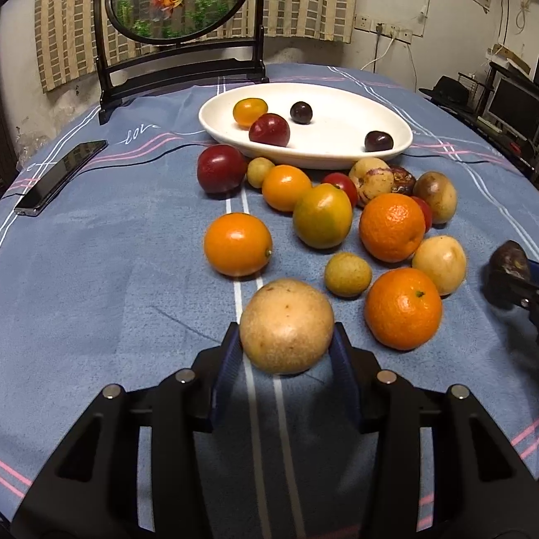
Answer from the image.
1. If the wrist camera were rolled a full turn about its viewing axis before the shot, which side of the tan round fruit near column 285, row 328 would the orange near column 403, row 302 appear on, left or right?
right
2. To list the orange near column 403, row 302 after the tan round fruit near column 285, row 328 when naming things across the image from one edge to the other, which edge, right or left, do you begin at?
left
